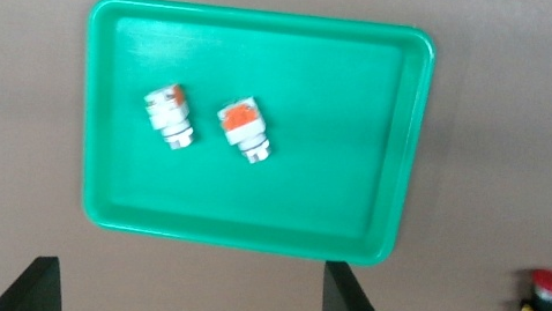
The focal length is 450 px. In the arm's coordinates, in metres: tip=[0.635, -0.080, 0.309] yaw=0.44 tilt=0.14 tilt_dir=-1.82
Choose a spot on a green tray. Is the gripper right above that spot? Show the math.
Green tray: at (338, 87)
Spot straight below the gripper: (235, 125)
Gap right in the picture ≈ 0.104 m
Gap up in the picture ≈ 0.033 m
Picture right, in the arm's axes = (cos(yaw), sin(yaw)) = (cos(0.44), sin(0.44)) = (0.905, 0.426)
Picture up, in the arm's axes = (-sin(yaw), cos(yaw)) = (-0.426, 0.905)
Move = gap right × picture right + gap up × picture up = 0.104 × (0.905, 0.426) + 0.033 × (-0.426, 0.905) = (0.080, 0.074) m
Target = tip + move = (0.635, -0.080) + (0.080, 0.074) = (0.715, -0.006) m
Length of the move = √(0.080² + 0.074²) = 0.109 m
Lined up (within 0.02 m)? 0.109 ≥ 0.02, so no
